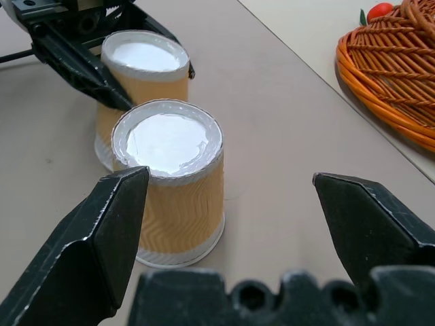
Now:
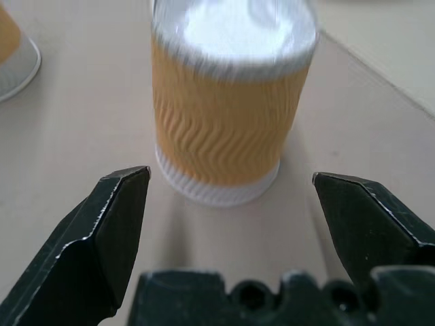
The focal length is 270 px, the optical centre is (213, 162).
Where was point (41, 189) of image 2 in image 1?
out of view
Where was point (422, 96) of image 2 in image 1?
out of view
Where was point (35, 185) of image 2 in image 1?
out of view
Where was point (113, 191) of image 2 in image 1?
on the gripper
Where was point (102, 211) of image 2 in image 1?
on the gripper
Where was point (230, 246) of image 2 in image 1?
out of view
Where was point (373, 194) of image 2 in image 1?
on the gripper
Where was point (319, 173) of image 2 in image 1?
on the gripper
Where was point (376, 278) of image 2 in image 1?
on the gripper
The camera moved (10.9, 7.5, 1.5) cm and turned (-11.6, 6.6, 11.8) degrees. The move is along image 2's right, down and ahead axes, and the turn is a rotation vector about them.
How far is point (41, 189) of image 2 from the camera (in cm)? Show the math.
Same point in image 1: out of view, so can't triangulate
Estimated depth ≈ 13.6 cm
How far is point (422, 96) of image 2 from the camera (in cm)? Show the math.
Same point in image 1: out of view, so can't triangulate
Estimated depth ≈ 19.7 cm
